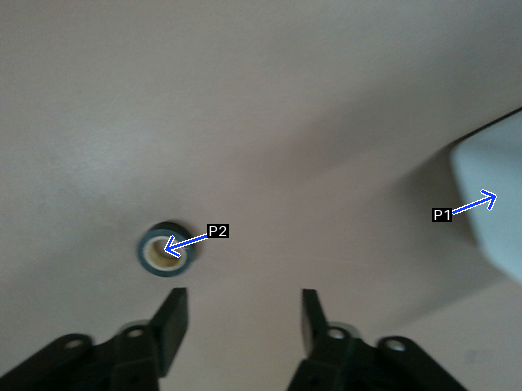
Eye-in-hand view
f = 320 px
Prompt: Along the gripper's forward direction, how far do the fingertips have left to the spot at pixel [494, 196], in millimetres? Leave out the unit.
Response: 98

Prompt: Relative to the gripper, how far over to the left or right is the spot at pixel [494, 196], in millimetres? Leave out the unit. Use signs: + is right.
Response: 200

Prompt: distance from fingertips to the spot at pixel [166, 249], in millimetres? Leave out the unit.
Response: 176

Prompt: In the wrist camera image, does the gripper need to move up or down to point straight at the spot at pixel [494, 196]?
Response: up

